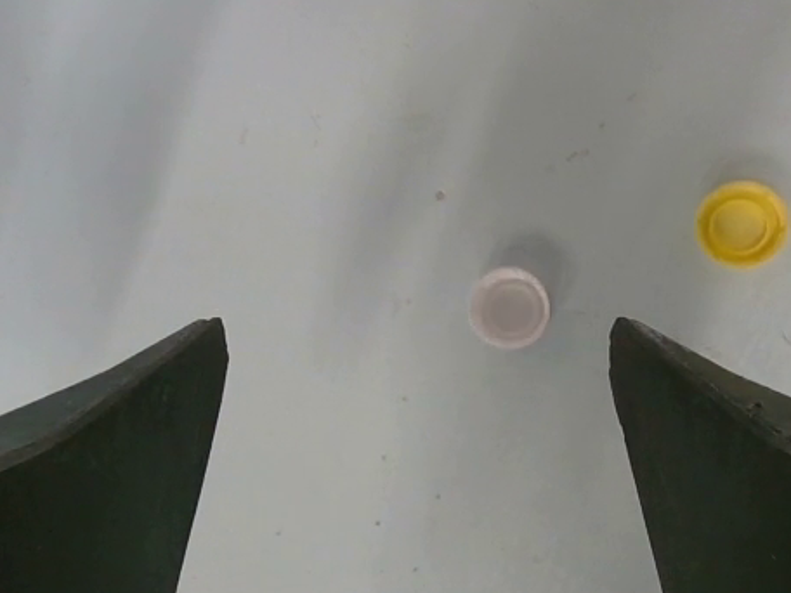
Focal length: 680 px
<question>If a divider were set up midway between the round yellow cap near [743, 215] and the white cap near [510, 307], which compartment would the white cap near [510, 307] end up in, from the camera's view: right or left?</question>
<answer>left</answer>
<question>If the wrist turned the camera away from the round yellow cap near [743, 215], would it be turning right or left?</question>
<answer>left</answer>
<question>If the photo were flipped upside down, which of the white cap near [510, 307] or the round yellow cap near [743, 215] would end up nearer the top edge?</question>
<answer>the white cap</answer>
